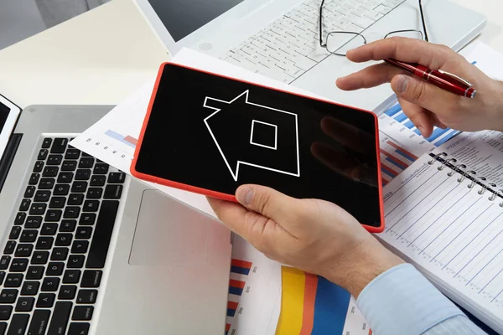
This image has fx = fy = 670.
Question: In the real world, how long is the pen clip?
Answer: Around 3.4 centimetres, longest side.

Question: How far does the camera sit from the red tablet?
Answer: Maybe 58.8 centimetres.

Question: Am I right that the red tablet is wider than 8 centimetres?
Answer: Yes.

